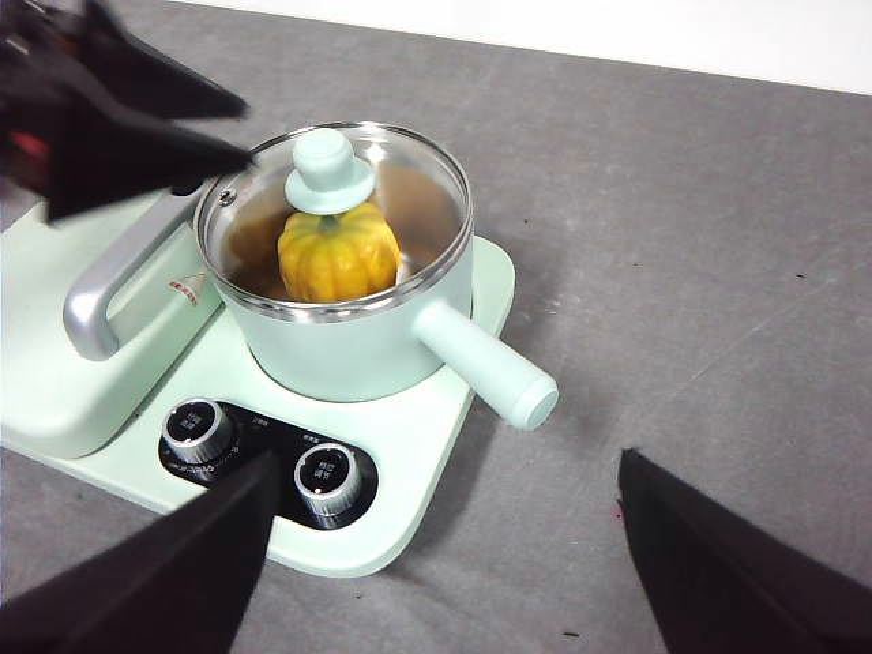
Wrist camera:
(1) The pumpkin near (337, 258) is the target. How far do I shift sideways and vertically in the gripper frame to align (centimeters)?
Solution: Left 6.9 cm and down 2.8 cm.
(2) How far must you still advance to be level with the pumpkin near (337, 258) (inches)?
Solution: 10.6 in.
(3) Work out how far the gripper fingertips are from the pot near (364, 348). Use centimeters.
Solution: 21.5 cm.
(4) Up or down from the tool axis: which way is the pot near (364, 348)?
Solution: Down.
